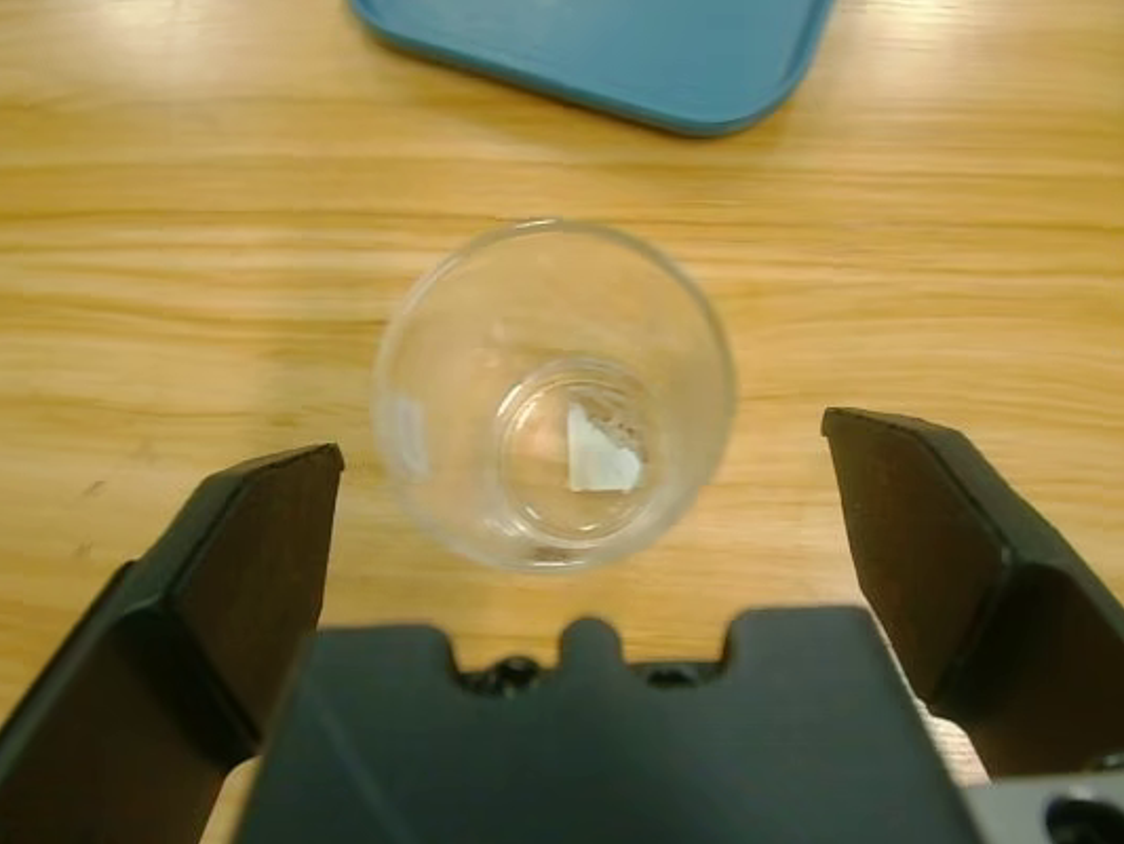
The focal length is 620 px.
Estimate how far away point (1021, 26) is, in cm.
20.8
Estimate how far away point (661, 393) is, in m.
0.200
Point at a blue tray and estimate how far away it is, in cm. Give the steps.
Pixel: (682, 39)
Endpoints: (384, 40), (817, 40)
Span in pixels = 817 - 384 = 433 px
Actual span ~ 14.6 cm
Depth = focal length * actual span / span in pixels = 620 * 14.6 / 433 = 20.9 cm
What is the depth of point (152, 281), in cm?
22.1
